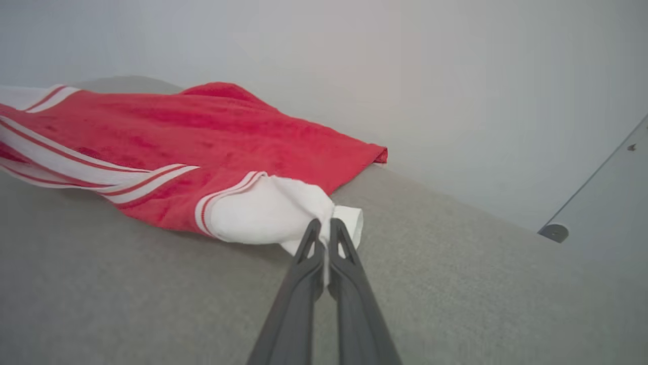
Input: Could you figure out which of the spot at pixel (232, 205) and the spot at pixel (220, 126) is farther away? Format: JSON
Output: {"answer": "spot at pixel (220, 126)"}
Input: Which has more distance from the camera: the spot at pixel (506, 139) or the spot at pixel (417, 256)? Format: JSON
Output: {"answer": "spot at pixel (506, 139)"}
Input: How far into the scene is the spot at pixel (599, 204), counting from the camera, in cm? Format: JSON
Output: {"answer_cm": 42}
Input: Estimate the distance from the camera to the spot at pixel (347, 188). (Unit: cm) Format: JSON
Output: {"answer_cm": 30}
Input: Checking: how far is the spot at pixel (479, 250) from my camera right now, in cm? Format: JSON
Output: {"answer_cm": 26}
